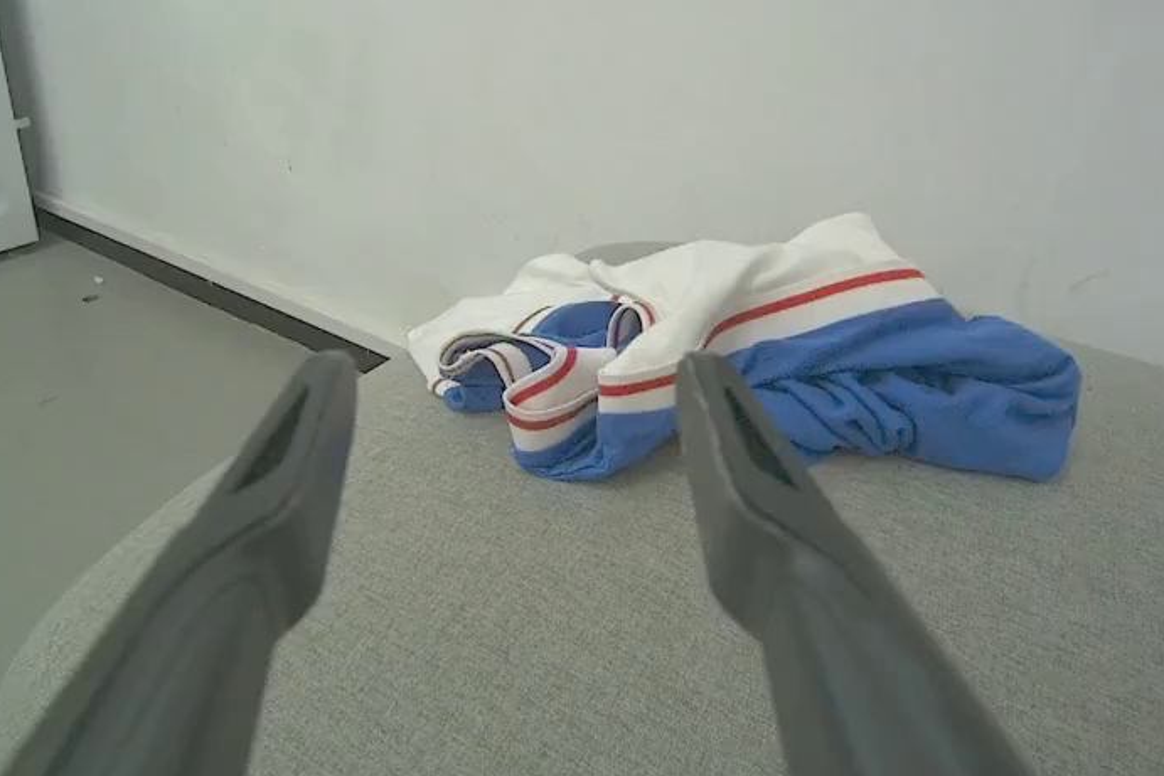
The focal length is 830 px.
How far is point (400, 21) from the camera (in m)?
0.88
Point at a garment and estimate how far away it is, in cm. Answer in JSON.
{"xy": [888, 376], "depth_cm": 34.1}
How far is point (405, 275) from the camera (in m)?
1.01
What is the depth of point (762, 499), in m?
0.08
